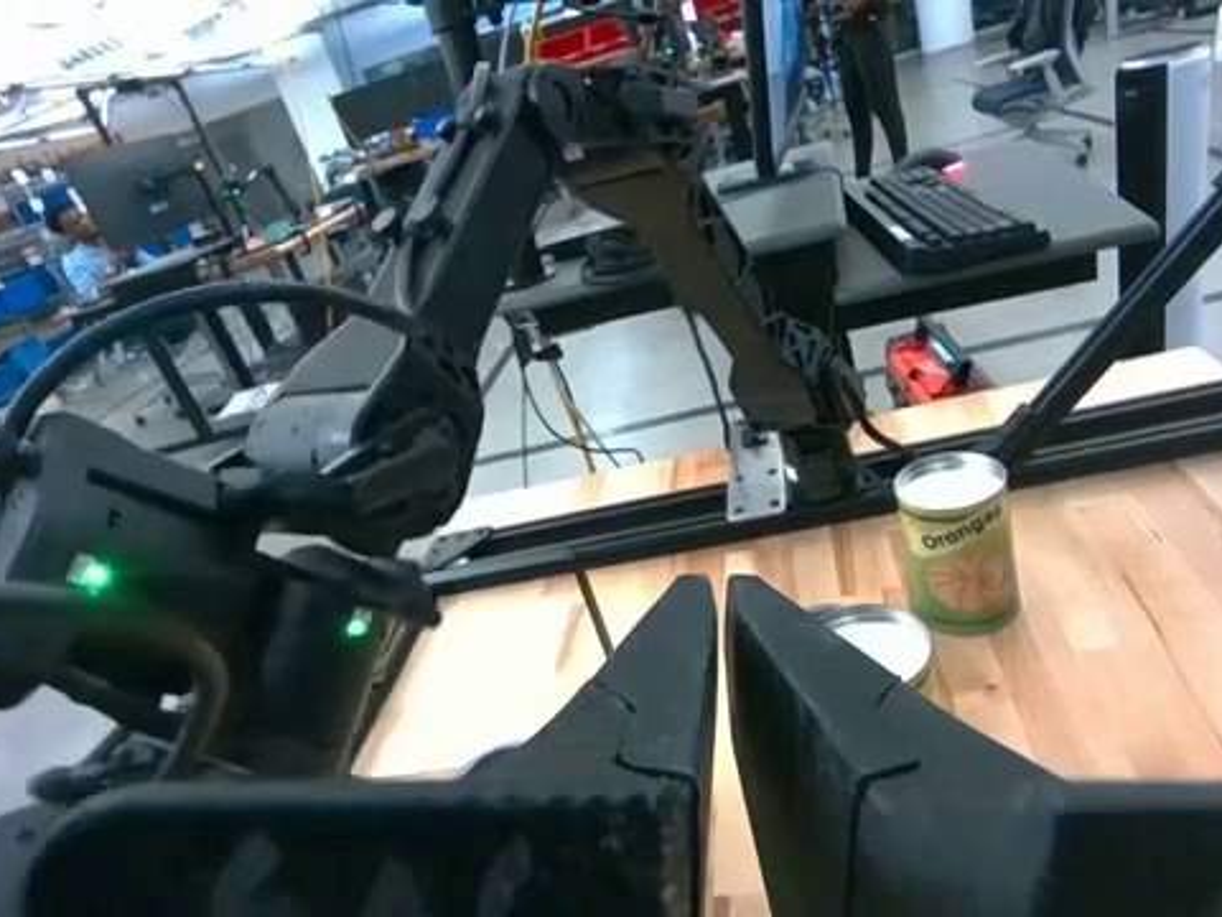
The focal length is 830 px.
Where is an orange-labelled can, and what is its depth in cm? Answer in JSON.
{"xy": [955, 538], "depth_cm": 49.9}
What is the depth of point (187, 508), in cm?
23.7
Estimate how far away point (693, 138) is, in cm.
42.8
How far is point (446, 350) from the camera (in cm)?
30.6
